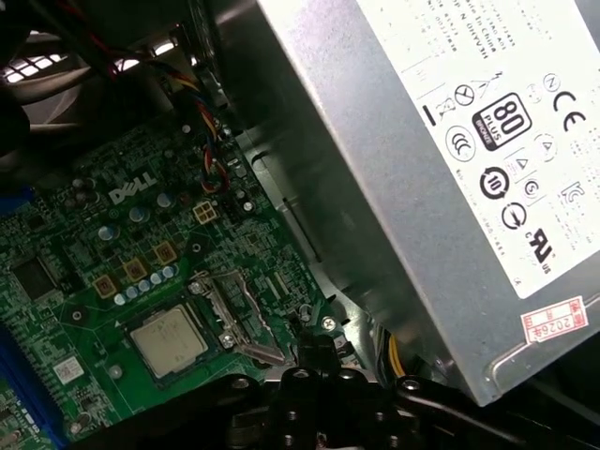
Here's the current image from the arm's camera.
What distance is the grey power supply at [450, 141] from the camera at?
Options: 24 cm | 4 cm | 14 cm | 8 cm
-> 8 cm
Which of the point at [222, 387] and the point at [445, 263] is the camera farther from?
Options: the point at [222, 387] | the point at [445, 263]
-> the point at [222, 387]
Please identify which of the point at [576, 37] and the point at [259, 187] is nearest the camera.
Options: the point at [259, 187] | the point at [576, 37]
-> the point at [576, 37]
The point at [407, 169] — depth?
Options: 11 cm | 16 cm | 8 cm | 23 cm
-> 8 cm
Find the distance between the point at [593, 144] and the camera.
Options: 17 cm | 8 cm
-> 8 cm
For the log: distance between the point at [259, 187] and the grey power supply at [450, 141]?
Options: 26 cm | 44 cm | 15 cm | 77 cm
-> 15 cm
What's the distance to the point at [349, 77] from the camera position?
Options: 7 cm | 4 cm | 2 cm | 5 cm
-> 7 cm
